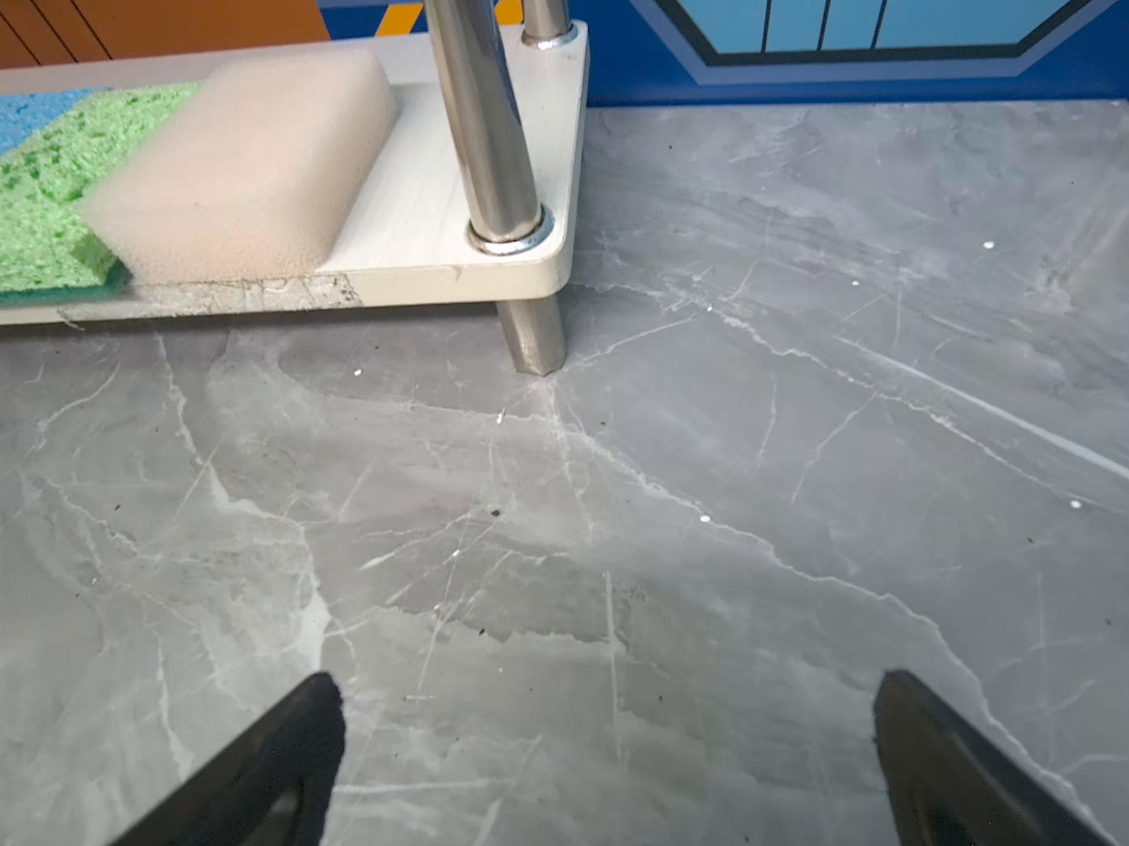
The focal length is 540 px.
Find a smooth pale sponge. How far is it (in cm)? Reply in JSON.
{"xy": [226, 202], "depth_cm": 17.0}
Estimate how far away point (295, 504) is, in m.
0.21
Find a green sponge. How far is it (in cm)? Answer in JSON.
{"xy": [6, 239], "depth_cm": 17.9}
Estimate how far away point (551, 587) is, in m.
0.18
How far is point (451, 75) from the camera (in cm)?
14.8
